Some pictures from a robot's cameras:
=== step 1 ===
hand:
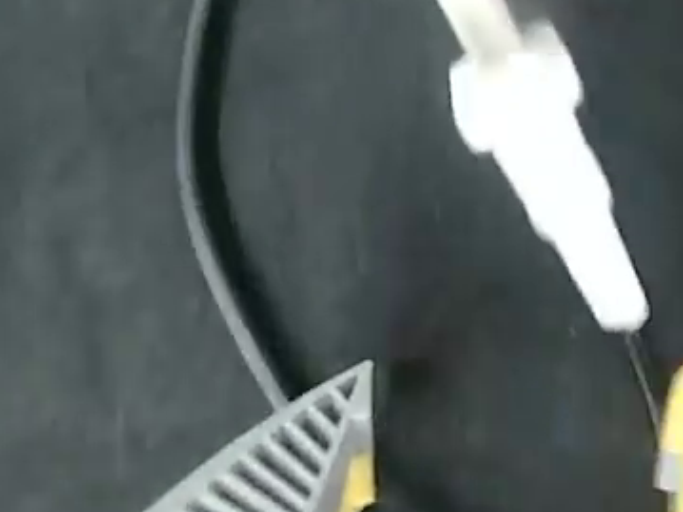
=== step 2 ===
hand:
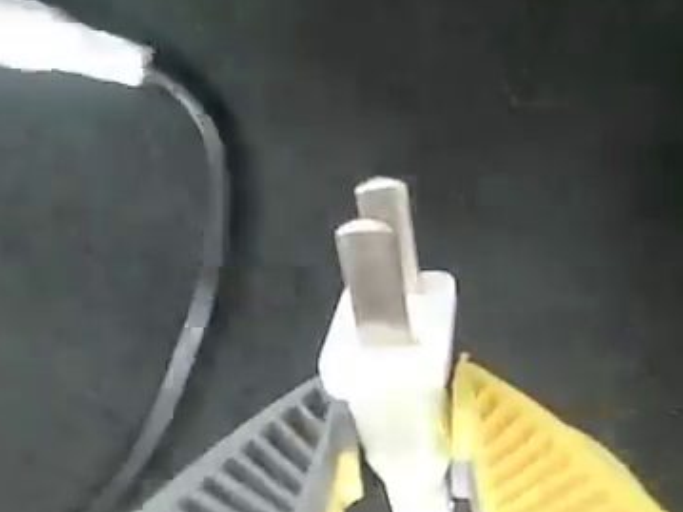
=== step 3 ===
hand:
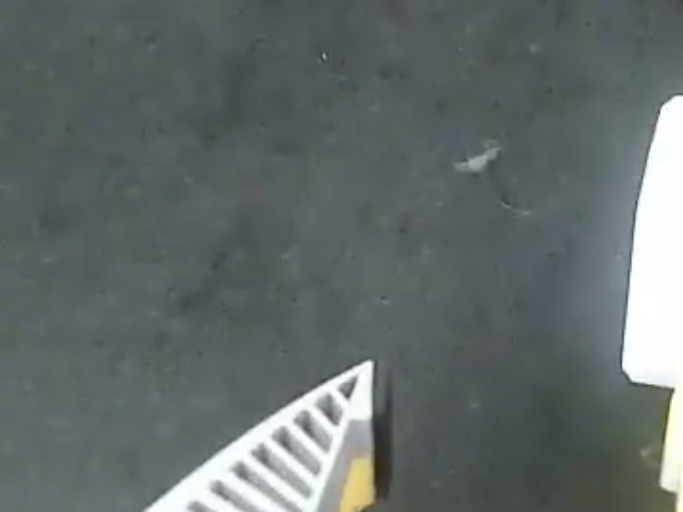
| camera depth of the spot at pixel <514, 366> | 16.5 cm. |
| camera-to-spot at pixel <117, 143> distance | 19.1 cm. |
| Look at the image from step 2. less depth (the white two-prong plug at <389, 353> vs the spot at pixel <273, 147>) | The white two-prong plug at <389, 353>. |
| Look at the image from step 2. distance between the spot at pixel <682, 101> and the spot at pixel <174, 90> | 9.4 cm. |
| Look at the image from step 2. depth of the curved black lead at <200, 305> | 18.0 cm. |
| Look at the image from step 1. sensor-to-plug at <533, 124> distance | 10.6 cm. |
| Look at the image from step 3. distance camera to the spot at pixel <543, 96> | 17.5 cm. |
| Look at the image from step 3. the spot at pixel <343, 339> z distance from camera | 17.2 cm. |
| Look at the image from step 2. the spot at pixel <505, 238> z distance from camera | 16.2 cm. |
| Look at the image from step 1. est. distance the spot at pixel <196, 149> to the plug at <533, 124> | 4.3 cm. |
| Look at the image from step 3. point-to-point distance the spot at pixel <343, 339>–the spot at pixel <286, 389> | 1.5 cm. |
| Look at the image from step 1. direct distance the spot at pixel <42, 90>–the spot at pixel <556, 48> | 6.4 cm. |
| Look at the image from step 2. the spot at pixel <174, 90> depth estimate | 17.0 cm. |
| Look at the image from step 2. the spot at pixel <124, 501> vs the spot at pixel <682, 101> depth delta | 4.7 cm. |
